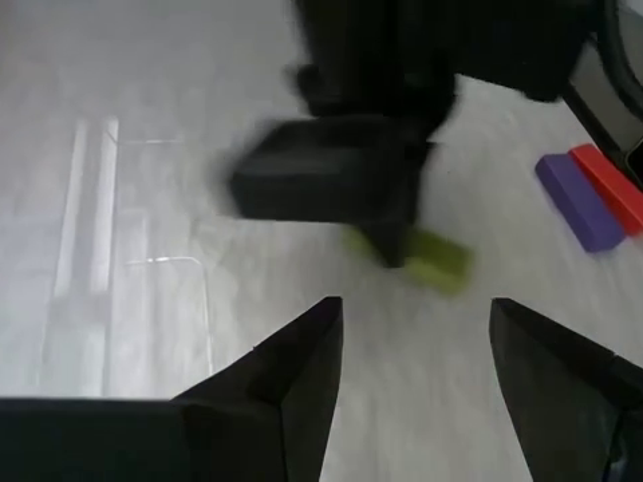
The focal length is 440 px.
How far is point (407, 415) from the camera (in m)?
0.200
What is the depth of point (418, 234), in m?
0.240
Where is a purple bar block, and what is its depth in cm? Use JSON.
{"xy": [598, 229], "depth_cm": 27.4}
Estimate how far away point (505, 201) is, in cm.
29.4
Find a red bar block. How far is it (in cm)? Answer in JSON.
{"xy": [634, 209], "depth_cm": 29.0}
